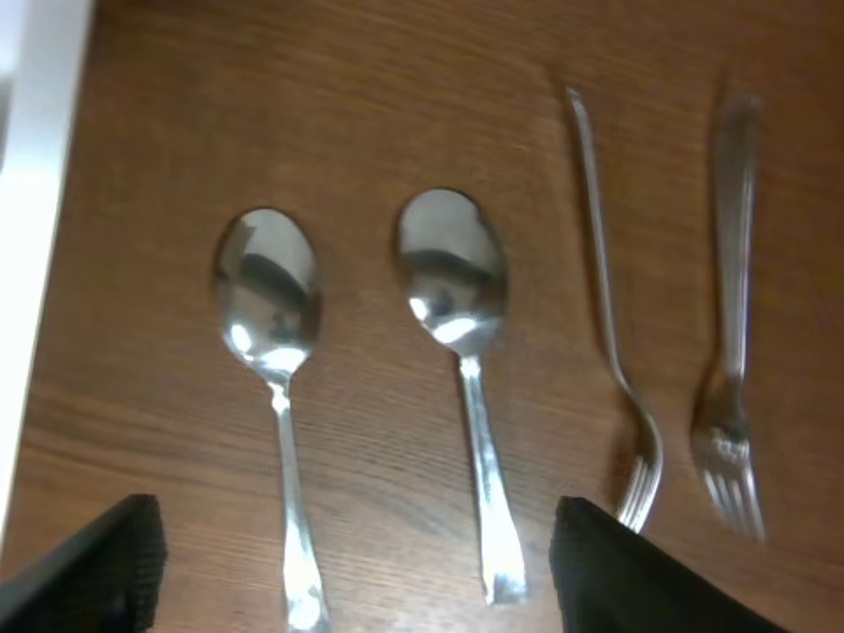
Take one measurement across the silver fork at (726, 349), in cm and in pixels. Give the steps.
Actual size ≈ 18.9 cm
Opposite edges: (724, 106), (728, 524)
Size in the image = √((728 - 724)² + (524 - 106)²) = 418 px
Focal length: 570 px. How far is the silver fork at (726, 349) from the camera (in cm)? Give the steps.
Distance = focal length × actual size / size in the image = 570 × 18.9 / 418 = 25.8 cm
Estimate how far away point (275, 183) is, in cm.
23.0
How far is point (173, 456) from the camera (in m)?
0.240
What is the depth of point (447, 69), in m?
0.229
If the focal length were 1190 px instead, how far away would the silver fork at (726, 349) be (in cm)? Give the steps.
Distance = focal length × actual size / size in the image = 1190 × 18.9 / 418 = 53.8 cm
